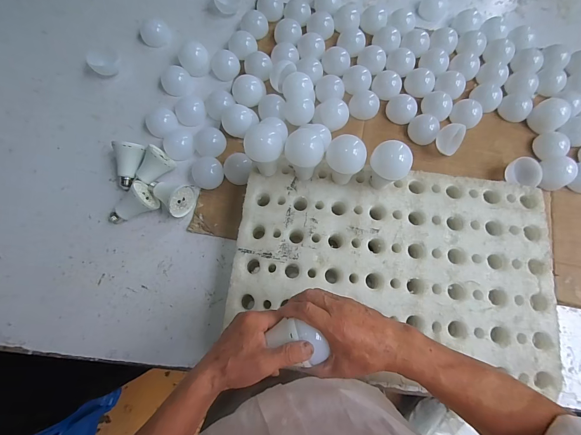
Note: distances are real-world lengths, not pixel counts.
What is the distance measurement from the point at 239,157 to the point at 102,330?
0.412 metres

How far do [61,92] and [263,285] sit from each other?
0.655m

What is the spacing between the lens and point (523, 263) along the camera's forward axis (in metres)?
0.532

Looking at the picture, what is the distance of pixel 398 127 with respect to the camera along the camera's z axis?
0.676 metres

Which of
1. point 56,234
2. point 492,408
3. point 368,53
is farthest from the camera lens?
point 368,53

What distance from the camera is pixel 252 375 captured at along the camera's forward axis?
0.308m

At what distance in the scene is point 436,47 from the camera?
71.6 centimetres

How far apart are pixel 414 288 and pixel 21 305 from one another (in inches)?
28.34

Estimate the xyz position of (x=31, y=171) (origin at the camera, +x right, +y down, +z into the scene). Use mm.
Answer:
(-550, -98, 640)

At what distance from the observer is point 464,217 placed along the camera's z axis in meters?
0.552

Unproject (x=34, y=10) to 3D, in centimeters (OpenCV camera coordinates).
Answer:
(-65.5, -53.1, 77.3)

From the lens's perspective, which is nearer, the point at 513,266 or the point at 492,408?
the point at 492,408

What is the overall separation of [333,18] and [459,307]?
2.291ft

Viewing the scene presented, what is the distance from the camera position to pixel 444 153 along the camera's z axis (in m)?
0.647

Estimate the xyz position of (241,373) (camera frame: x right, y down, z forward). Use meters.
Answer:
(-0.050, 0.160, 0.308)

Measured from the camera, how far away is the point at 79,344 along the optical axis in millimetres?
557

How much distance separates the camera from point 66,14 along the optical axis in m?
0.780

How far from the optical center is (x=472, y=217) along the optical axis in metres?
0.552

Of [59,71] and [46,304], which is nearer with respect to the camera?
[46,304]

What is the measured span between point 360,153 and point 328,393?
35.0cm

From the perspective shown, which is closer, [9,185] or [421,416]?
[9,185]

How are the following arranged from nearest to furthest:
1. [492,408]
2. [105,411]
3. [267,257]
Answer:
[492,408] → [267,257] → [105,411]

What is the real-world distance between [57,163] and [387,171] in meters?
0.674
